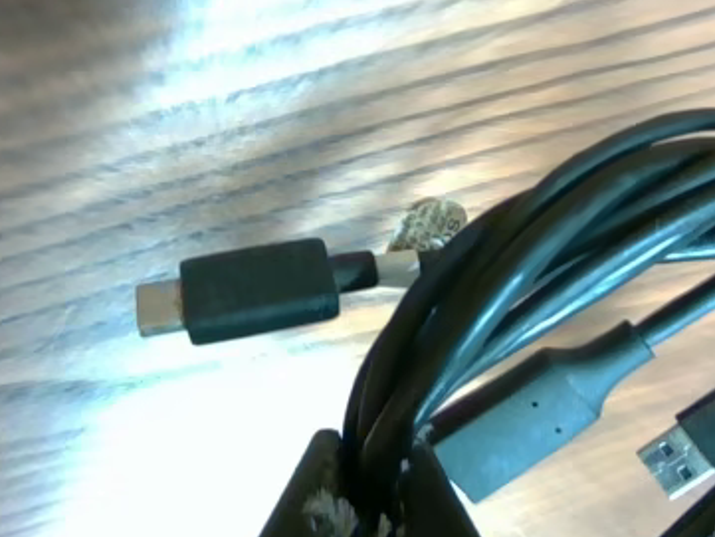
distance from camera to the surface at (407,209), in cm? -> 15.5cm
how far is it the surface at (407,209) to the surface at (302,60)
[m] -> 0.044m
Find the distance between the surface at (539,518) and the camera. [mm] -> 224mm
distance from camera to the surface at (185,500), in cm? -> 17.0cm
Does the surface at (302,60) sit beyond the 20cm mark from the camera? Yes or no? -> no
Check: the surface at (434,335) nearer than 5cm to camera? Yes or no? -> no
